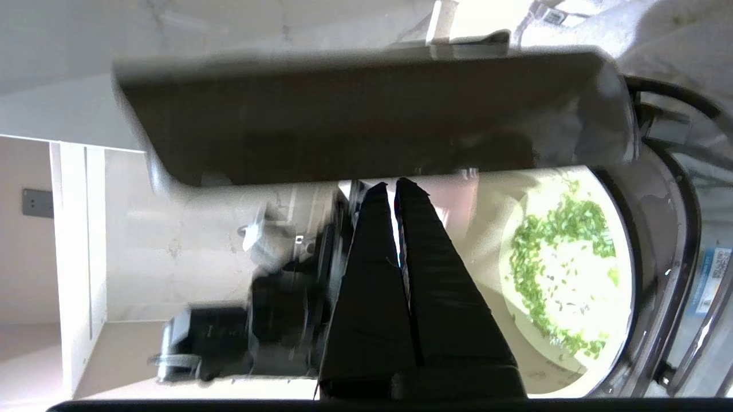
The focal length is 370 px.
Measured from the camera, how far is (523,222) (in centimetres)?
44.0

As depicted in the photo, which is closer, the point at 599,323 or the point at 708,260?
the point at 708,260

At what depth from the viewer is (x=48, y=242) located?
4.017ft

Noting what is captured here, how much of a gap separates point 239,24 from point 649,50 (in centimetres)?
61.1

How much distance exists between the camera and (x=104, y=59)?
616 millimetres

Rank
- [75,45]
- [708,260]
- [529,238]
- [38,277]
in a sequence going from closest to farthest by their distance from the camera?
[708,260] → [529,238] → [75,45] → [38,277]

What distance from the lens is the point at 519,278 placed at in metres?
0.443

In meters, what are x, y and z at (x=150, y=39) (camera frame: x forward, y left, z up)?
(0.626, 0.374, 0.285)

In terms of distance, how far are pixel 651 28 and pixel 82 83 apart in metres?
0.807

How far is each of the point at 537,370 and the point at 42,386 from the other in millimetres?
1460

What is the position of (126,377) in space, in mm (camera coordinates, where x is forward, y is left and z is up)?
(1240, 824, -576)

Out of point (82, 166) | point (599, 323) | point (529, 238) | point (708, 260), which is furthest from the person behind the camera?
point (82, 166)

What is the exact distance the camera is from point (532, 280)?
42.6cm

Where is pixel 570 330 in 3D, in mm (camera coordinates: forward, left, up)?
(371, -201, -124)

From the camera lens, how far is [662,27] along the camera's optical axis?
0.367 metres

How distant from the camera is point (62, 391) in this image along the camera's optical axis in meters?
1.125

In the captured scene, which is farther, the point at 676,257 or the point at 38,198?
the point at 38,198

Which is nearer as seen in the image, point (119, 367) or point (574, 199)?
point (574, 199)

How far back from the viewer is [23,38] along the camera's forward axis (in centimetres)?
57.6

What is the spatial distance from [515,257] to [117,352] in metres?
1.466

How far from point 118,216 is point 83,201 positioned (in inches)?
9.57

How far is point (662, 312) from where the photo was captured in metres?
0.229

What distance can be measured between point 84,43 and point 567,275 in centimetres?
78.2
